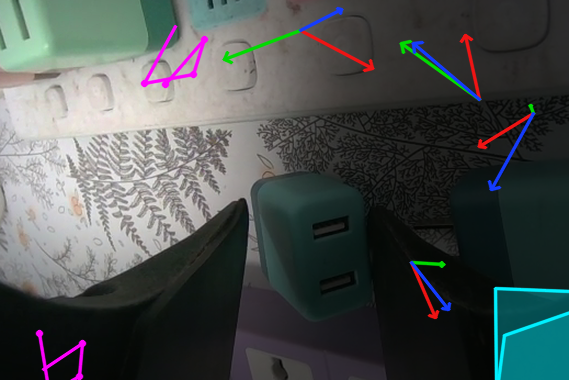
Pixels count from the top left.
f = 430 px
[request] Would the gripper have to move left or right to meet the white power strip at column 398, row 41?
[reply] Should be right.
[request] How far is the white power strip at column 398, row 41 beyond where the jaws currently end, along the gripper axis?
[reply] Roughly 11 mm ahead of the tips.
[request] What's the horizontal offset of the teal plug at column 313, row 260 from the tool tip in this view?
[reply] Around 2 mm right.
